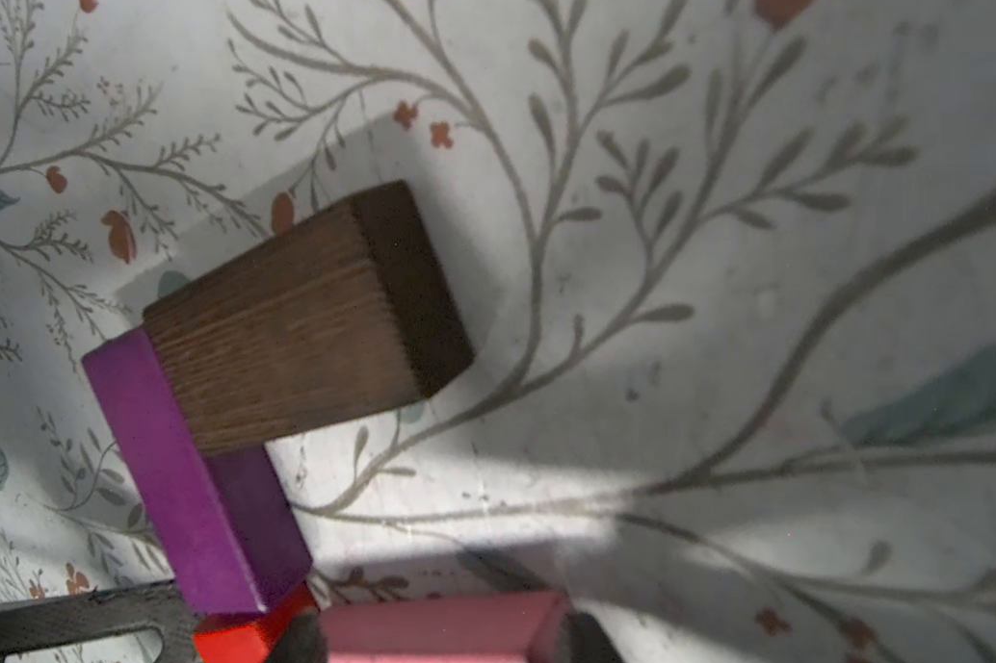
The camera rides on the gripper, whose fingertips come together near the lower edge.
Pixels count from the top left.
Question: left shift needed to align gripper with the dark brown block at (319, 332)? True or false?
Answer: True

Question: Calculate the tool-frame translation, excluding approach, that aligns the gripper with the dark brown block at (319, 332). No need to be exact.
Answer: Go 2 centimeters left and 4 centimeters up.

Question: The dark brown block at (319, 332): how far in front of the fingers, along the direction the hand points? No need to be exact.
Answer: Estimated 2 centimeters.

